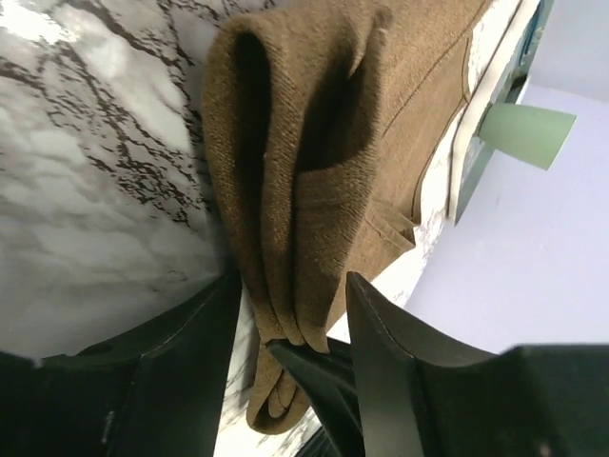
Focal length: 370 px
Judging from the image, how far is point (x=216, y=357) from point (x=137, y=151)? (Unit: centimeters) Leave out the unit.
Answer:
6.2
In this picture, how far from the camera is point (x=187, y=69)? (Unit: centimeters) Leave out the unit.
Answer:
9.0
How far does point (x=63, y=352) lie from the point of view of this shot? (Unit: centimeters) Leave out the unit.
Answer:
9.6
